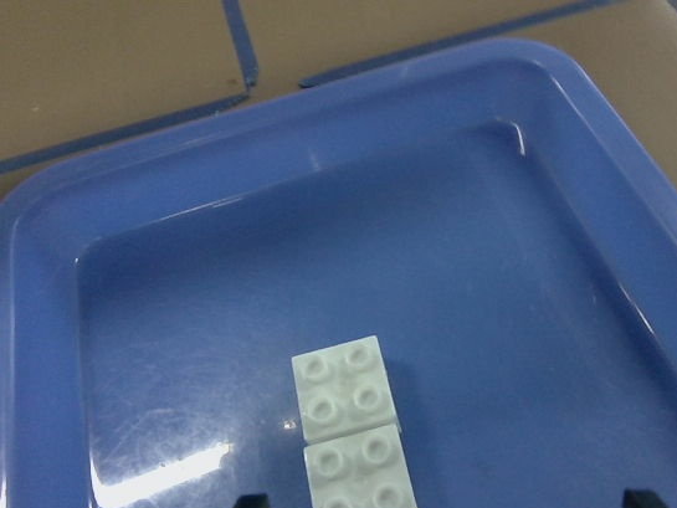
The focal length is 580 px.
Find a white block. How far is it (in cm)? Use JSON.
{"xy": [357, 472], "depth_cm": 18.8}
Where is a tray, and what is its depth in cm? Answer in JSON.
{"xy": [460, 205], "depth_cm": 26.4}
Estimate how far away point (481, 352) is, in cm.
22.7
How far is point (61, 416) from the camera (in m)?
0.22
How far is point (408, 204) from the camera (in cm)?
26.7
